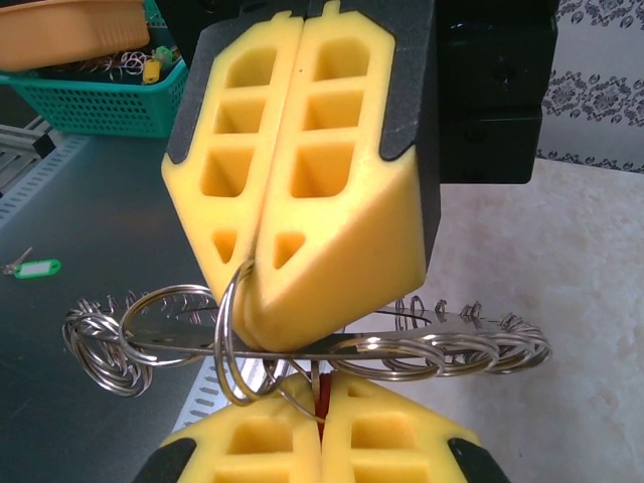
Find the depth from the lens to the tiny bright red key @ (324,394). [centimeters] 7.9 centimeters.
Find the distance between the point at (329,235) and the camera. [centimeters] 6.2 centimeters.
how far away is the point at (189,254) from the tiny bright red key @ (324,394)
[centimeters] 43.3 centimeters.
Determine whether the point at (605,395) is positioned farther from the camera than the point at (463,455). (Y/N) Y.
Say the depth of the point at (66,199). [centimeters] 54.1 centimeters.
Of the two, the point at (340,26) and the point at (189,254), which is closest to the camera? The point at (340,26).
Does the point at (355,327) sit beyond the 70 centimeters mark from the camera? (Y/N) N.
